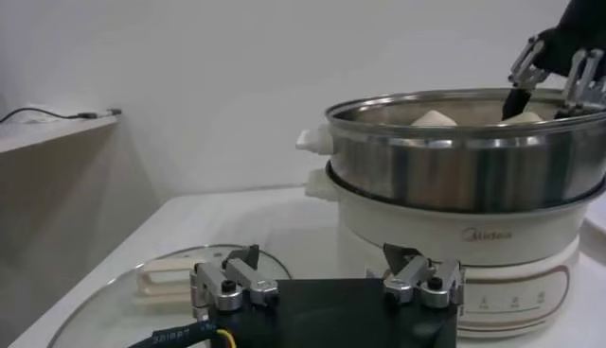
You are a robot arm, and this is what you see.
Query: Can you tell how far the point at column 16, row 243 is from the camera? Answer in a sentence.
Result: Seen from the camera, the point at column 16, row 243 lies at a depth of 34.7in.
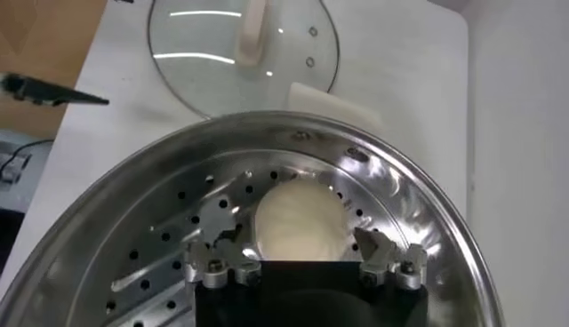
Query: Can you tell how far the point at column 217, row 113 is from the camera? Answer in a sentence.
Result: Seen from the camera, the point at column 217, row 113 lies at a depth of 15.8in.
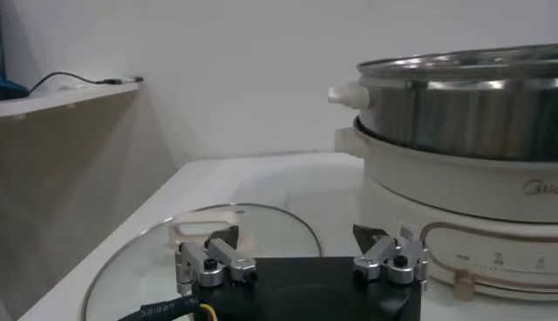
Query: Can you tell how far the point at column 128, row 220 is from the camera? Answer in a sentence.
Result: Seen from the camera, the point at column 128, row 220 lies at a depth of 20.0in.
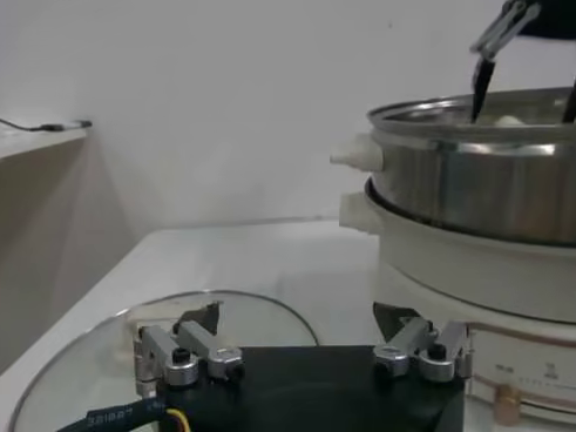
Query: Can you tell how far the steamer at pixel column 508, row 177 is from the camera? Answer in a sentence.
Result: Seen from the camera, the steamer at pixel column 508, row 177 lies at a depth of 9.9in.
